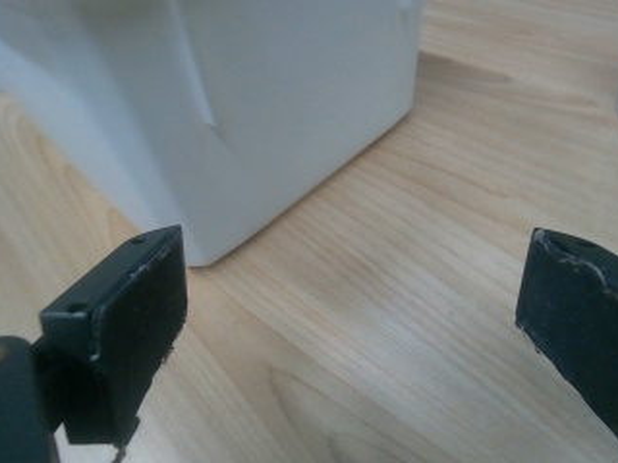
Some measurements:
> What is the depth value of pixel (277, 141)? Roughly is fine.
17 centimetres
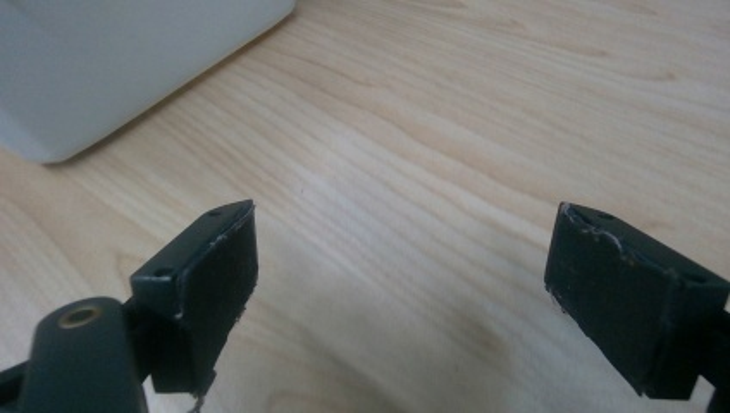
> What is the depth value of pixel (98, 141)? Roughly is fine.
16 centimetres
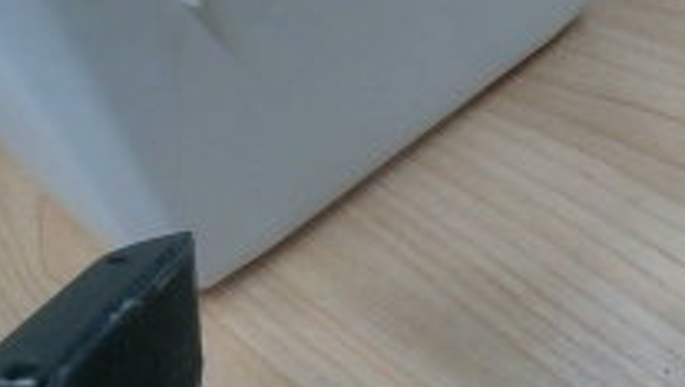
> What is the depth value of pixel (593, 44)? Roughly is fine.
21 centimetres
